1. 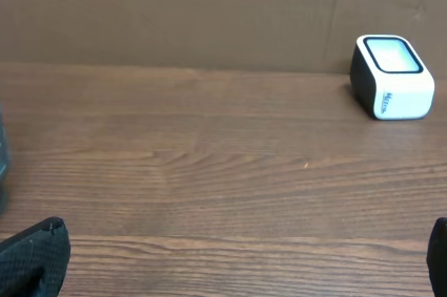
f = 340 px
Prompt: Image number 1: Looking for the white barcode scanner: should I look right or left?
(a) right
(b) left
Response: (a)

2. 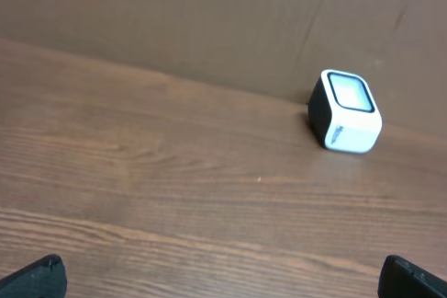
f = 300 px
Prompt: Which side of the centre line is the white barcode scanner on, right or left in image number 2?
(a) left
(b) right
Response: (b)

